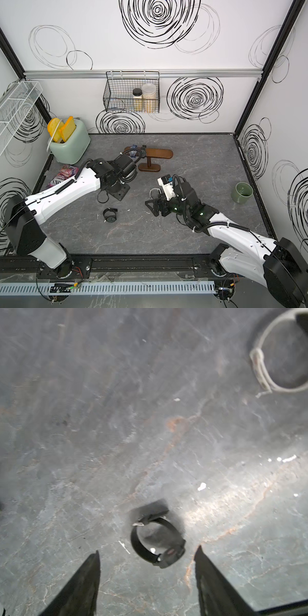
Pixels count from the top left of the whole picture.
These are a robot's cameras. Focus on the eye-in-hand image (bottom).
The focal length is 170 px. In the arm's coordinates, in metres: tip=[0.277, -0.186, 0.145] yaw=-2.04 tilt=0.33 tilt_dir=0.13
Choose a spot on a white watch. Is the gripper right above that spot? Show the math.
White watch: at (296, 350)
Where the gripper would land: (165, 482)
Gap right in the picture ≈ 0.127 m
Gap up in the picture ≈ 0.137 m
Picture right, in the arm's axes = (cos(yaw), sin(yaw)) = (cos(-2.04), sin(-2.04)) = (-0.452, -0.892)
Picture up, in the arm's axes = (-sin(yaw), cos(yaw)) = (0.892, -0.452)
Move = gap right * picture right + gap up * picture up = 0.127 * (-0.452, -0.892) + 0.137 * (0.892, -0.452) = (0.065, -0.175) m
New position = tip + move = (0.277, -0.186) + (0.065, -0.175) = (0.342, -0.361) m
Length of the move = sqrt(0.065^2 + (-0.175)^2) = 0.187 m
Lined up (within 0.02 m)? 0.187 >= 0.02, so no
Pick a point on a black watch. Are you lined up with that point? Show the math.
Black watch: at (157, 542)
Where the gripper would land: (165, 482)
Gap right in the picture ≈ -0.011 m
Gap up in the picture ≈ -0.086 m
Picture right, in the arm's axes = (cos(yaw), sin(yaw)) = (cos(-2.04), sin(-2.04)) = (-0.452, -0.892)
Picture up, in the arm's axes = (-sin(yaw), cos(yaw)) = (0.892, -0.452)
Move = gap right * picture right + gap up * picture up = -0.011 * (-0.452, -0.892) + (-0.086) * (0.892, -0.452) = (-0.072, 0.049) m
New position = tip + move = (0.277, -0.186) + (-0.072, 0.049) = (0.205, -0.137) m
Length of the move = sqrt((-0.072)^2 + 0.049^2) = 0.087 m
Lined up (within 0.02 m)? 0.087 >= 0.02, so no
